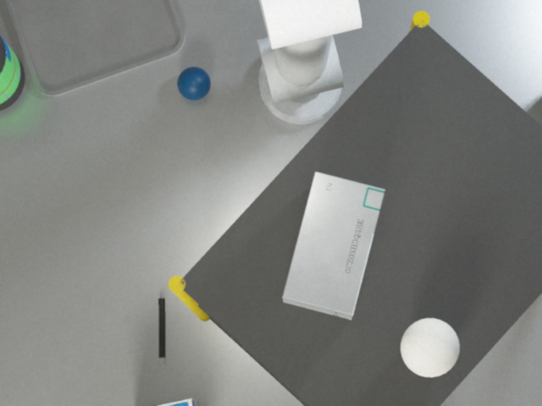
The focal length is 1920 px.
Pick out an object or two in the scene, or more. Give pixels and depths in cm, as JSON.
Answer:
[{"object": "box", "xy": [333, 245], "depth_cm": 181.2}]

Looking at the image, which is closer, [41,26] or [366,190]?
[366,190]

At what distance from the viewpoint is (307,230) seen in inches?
71.41

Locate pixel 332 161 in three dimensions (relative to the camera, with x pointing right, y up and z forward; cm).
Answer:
(6.1, 4.2, 189.9)

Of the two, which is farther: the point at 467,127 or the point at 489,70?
the point at 489,70

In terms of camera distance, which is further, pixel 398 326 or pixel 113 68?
pixel 113 68

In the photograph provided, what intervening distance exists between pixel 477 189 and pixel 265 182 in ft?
1.90

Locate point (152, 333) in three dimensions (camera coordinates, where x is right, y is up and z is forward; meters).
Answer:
(-0.149, -0.165, 2.412)

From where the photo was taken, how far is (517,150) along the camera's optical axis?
1897mm

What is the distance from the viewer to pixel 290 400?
7.873 feet

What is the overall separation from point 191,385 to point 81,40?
463 millimetres

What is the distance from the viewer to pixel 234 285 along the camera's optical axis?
188.7cm

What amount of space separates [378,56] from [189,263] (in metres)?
0.36

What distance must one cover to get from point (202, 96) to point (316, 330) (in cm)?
61.4

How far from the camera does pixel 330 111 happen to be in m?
2.43

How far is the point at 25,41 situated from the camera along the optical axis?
245.5 centimetres

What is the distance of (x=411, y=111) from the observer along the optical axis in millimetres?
1903

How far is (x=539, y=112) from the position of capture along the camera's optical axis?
243.6cm
